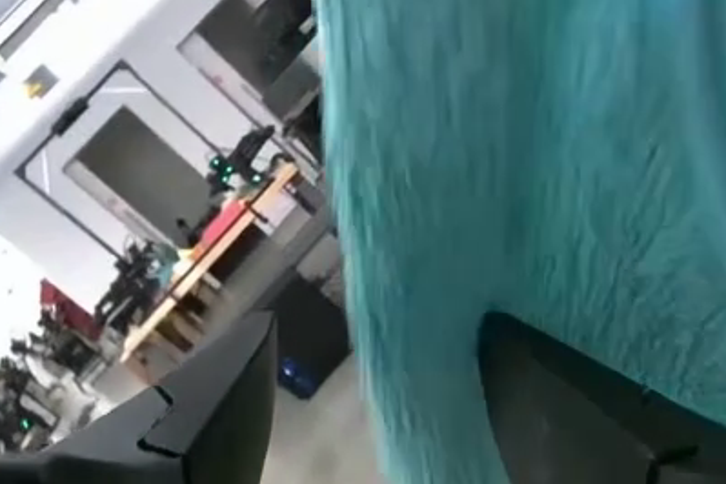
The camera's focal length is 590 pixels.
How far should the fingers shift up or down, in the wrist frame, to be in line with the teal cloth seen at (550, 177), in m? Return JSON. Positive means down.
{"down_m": -0.032}
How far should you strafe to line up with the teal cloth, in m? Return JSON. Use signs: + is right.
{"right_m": 0.026}
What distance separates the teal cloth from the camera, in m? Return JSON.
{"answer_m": 0.095}
